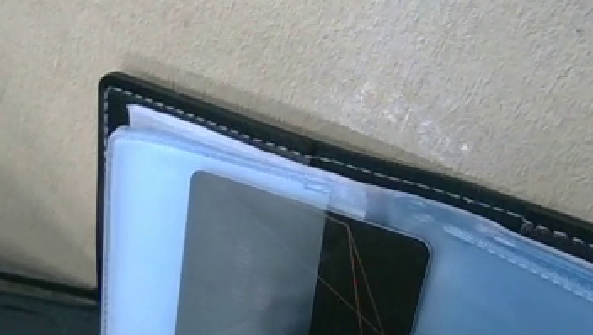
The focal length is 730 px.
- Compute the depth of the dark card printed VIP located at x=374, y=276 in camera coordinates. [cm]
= 14.8
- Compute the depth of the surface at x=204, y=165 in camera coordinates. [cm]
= 16.2
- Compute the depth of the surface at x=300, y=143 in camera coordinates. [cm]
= 15.4
